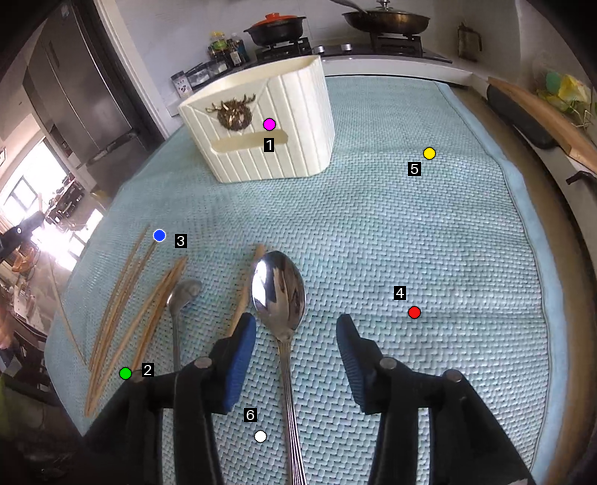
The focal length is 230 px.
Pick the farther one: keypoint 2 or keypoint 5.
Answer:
Keypoint 5.
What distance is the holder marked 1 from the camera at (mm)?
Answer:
199mm.
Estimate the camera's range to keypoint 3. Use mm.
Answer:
269mm.
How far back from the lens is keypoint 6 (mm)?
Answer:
123mm.
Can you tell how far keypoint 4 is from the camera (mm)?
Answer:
148mm.
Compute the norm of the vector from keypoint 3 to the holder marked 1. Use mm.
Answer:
201mm.
